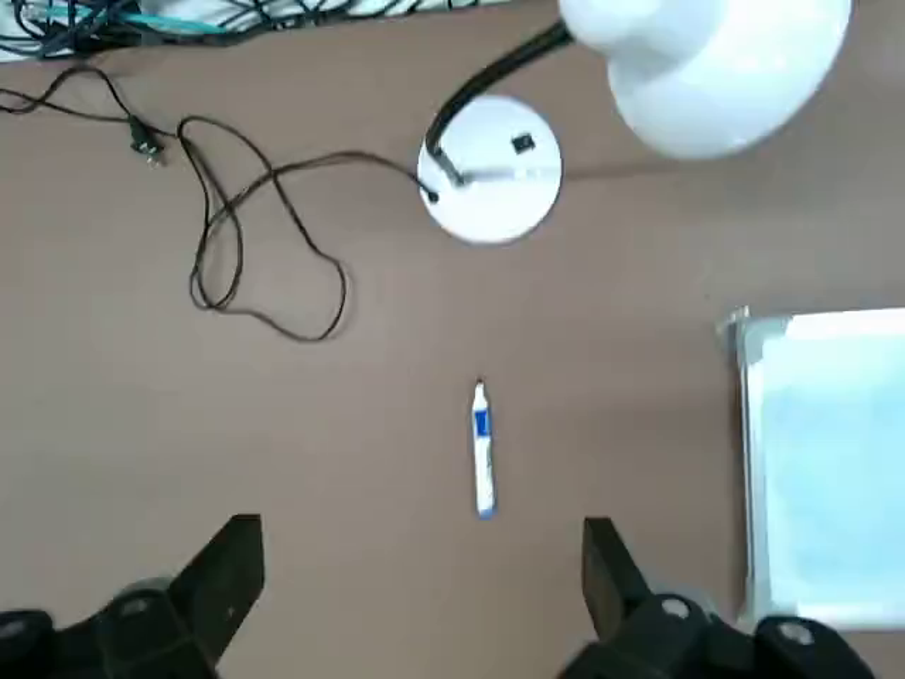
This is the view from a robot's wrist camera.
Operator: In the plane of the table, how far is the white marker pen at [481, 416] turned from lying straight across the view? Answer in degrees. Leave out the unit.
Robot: 86
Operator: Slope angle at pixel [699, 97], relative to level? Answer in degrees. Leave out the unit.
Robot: 61
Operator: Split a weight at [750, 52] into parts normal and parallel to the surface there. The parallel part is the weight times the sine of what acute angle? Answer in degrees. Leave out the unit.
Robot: 39
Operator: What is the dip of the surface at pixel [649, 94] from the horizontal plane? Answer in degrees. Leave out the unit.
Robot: 72
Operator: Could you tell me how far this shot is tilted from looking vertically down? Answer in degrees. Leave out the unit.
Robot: 5
